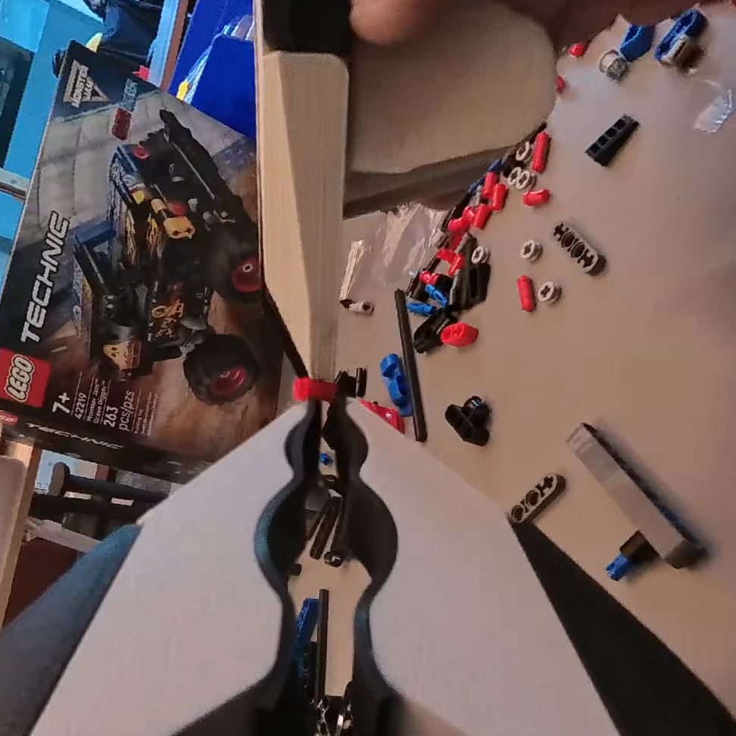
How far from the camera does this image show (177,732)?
58mm

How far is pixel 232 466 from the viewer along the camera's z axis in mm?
105

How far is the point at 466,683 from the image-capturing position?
0.066 metres

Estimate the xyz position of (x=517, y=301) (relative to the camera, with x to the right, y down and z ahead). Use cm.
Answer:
(5.9, -2.3, 25.7)

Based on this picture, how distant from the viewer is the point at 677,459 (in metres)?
0.175

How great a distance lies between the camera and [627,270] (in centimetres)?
21.5

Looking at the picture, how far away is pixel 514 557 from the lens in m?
0.087

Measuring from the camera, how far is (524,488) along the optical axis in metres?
0.219

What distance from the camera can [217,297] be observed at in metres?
0.450

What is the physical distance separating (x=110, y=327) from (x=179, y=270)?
0.067 metres

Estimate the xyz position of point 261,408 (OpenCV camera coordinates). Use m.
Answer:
(-0.079, 0.033, 0.446)

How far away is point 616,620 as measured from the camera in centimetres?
7.6

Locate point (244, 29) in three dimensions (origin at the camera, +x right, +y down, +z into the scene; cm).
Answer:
(-11.1, -28.5, 58.7)
